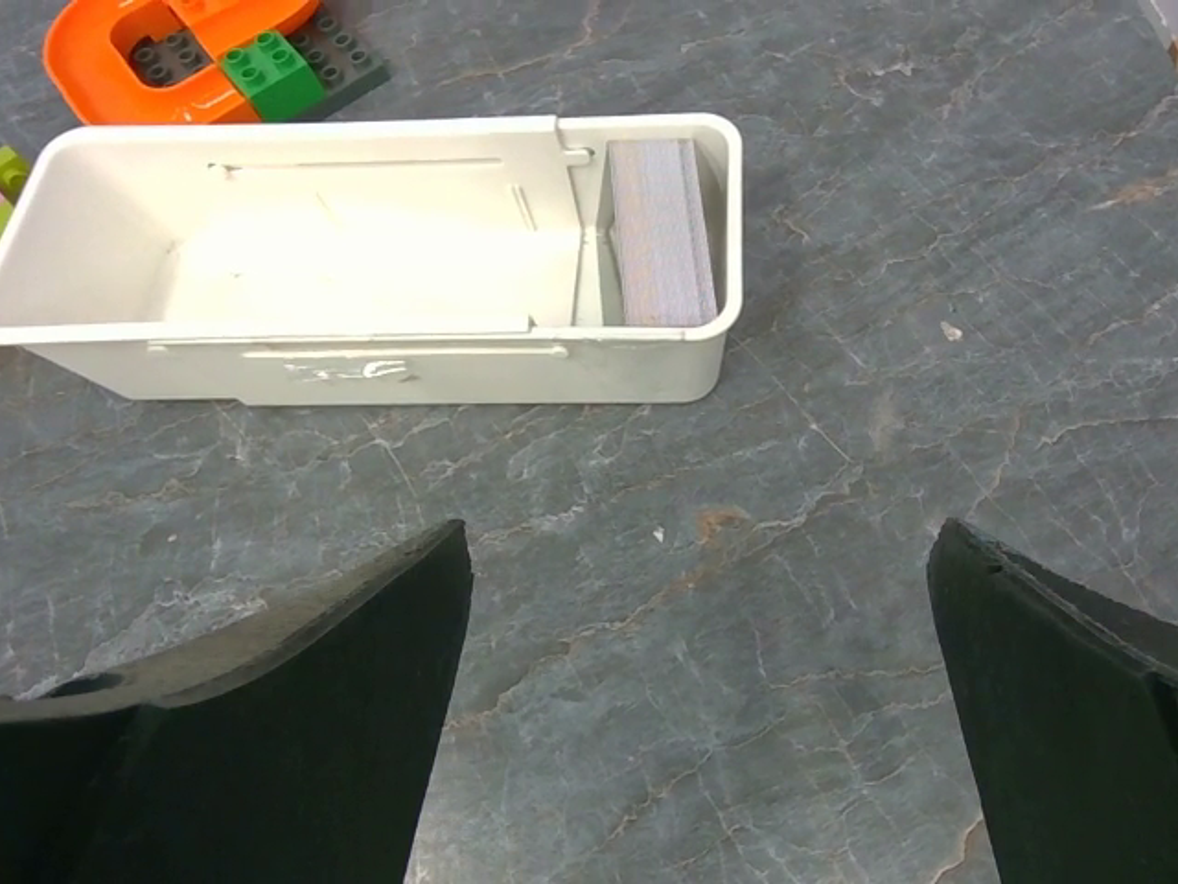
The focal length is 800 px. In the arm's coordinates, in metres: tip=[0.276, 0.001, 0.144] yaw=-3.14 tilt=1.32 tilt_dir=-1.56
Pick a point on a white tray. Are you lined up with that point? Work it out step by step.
White tray: at (323, 262)
Where the gripper would land, going straight down: (724, 660)
Gap right in the picture ≈ -0.175 m
Gap up in the picture ≈ 0.171 m
Picture right, in the arm's axes = (cos(yaw), sin(yaw)) = (cos(-3.14), sin(-3.14)) = (-1.000, -0.002)
Picture up, in the arm's axes = (-sin(yaw), cos(yaw)) = (0.002, -1.000)
Move = gap right * picture right + gap up * picture up = -0.175 * (-1.000, -0.002) + 0.171 * (0.002, -1.000) = (0.175, -0.171) m
New position = tip + move = (0.276, 0.001) + (0.175, -0.171) = (0.451, -0.170) m
Distance to move = sqrt(0.175^2 + (-0.171)^2) = 0.245 m
Lined up (within 0.02 m)? 0.245 >= 0.02, so no
